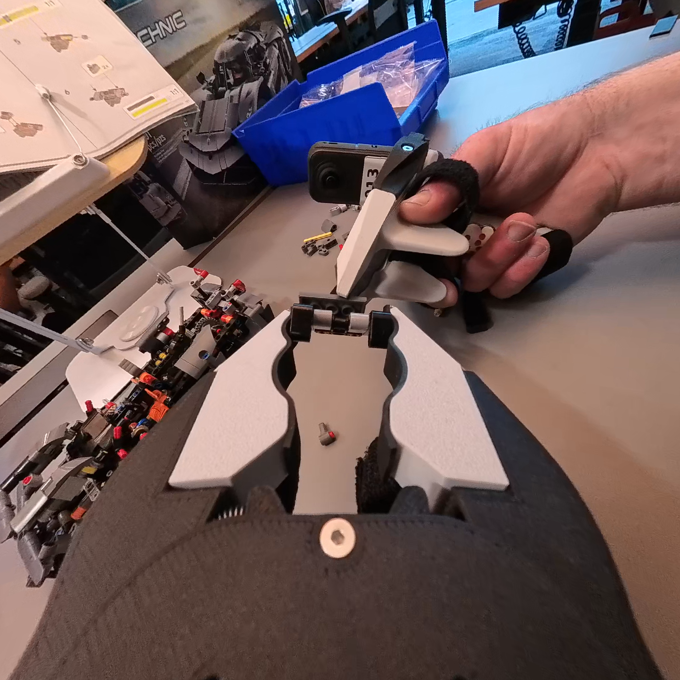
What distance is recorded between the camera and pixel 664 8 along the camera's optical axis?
39.25 inches

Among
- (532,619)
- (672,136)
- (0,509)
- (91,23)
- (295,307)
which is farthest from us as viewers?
(91,23)

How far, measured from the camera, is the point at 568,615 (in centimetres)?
4.1

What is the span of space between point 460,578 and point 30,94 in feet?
1.568

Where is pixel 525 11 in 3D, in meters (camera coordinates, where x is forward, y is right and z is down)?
(1.140, 0.740, -1.314)

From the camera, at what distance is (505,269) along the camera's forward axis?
0.181 meters

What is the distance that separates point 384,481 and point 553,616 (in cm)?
13.2

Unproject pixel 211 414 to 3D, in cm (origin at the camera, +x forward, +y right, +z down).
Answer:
(7.7, -3.5, 2.0)

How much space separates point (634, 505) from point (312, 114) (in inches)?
19.53

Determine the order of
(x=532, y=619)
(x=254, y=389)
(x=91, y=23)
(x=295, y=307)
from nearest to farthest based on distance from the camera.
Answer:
(x=532, y=619) → (x=254, y=389) → (x=295, y=307) → (x=91, y=23)

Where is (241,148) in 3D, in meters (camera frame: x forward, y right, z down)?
(0.505, -0.174, -0.338)

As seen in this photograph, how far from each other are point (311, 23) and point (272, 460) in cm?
407.4

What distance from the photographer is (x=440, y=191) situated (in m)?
0.148

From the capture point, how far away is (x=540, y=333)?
19.4 cm

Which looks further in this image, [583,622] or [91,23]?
[91,23]

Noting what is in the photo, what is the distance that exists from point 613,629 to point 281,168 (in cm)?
58.7

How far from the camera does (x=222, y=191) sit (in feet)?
1.622

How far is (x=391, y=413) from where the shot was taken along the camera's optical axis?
0.254ft

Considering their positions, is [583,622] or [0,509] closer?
[583,622]

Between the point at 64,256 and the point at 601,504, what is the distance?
1.228 m

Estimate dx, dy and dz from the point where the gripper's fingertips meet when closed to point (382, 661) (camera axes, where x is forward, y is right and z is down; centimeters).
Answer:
(-11.4, 0.5, 5.8)

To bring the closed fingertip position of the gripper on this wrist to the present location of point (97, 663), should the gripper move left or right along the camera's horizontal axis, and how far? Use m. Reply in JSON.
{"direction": "left", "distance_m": 0.032}

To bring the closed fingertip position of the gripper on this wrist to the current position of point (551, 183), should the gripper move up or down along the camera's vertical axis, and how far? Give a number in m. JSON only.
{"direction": "up", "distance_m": 0.080}

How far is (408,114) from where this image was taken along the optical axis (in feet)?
1.210

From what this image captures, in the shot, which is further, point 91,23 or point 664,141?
point 91,23

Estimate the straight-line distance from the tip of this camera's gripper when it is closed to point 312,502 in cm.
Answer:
12.6

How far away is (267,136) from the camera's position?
45.1 centimetres
